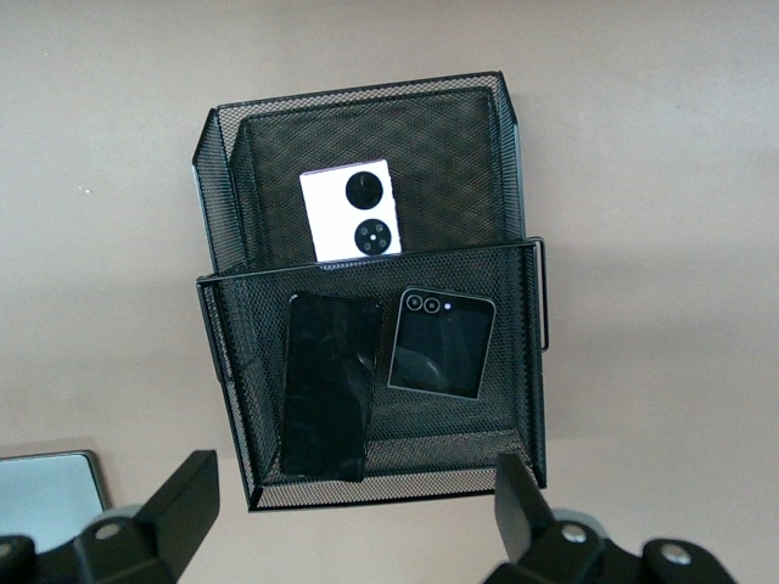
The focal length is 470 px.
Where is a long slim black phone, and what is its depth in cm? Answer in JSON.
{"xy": [328, 386], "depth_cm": 37.3}
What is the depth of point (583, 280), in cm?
48.8
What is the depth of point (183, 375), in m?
0.527
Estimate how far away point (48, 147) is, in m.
0.478
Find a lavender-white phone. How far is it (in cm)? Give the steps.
Pixel: (351, 209)
Opposite edges: (308, 220), (394, 205)
Apparent size = √((394 − 308)² + (220 − 205)²) = 87 px
Real size ≈ 7.5 cm
Distance from the camera = focal length × real size ÷ apparent size = 470 × 7.5 ÷ 87 = 40.5 cm
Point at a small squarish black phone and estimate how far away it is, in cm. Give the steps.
Pixel: (440, 346)
Opposite edges: (434, 391), (449, 295)
Apparent size = √((449 − 434)² + (391 − 295)²) = 97 px
Real size ≈ 7.8 cm
Distance from the camera = focal length × real size ÷ apparent size = 470 × 7.8 ÷ 97 = 37.8 cm
